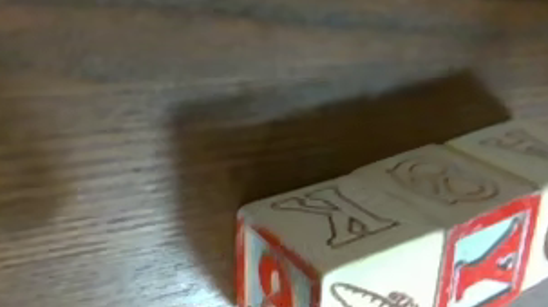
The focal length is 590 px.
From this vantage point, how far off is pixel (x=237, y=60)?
11.3 cm.
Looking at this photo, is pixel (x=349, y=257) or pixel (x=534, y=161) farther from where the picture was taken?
Pixel (x=534, y=161).
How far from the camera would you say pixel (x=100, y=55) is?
9.7 cm.
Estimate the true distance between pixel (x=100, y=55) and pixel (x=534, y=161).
10.3 cm.
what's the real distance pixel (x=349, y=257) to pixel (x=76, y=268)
5.1 cm.
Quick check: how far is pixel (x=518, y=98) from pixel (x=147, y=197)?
11.0 cm.
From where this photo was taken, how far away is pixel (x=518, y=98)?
16.8 cm.
